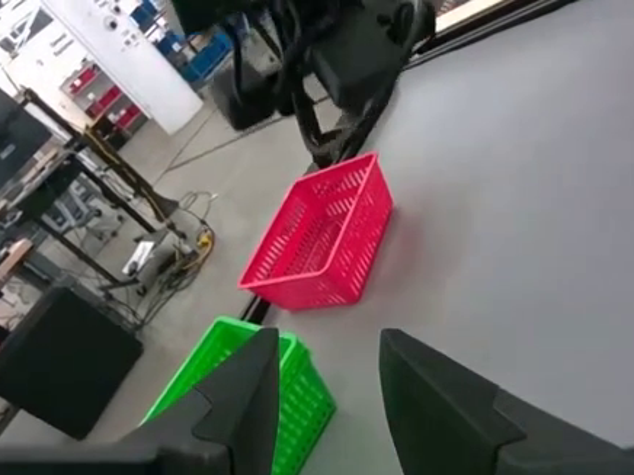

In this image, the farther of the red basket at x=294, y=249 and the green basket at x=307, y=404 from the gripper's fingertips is the red basket.
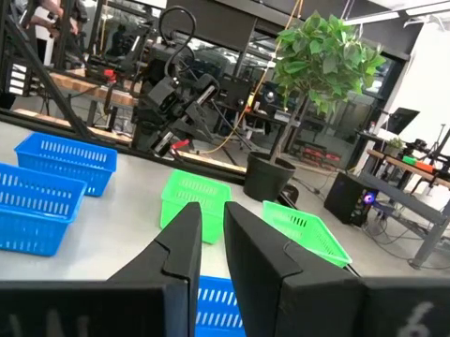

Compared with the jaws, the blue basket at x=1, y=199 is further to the left in the image.
